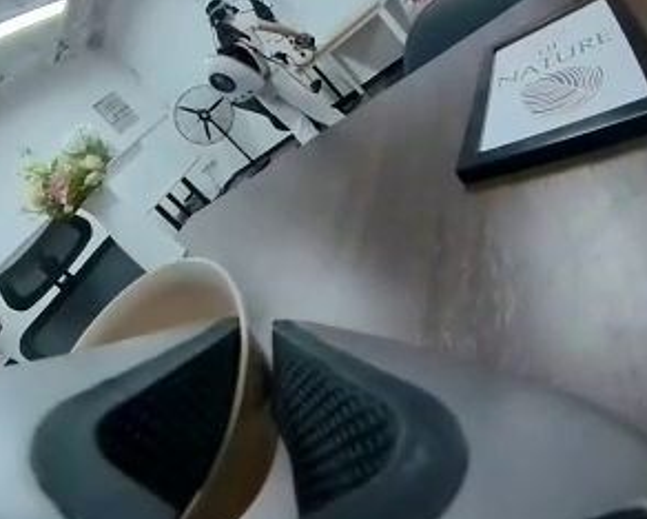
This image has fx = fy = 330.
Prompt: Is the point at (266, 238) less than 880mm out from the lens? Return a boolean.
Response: true

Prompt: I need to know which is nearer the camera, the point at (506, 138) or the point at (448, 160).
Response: The point at (506, 138) is nearer.

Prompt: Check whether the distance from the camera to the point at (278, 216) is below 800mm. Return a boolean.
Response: true

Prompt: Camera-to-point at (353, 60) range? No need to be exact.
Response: The depth is 2918mm.

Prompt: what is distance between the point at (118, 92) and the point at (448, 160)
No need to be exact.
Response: Just about 4702mm.

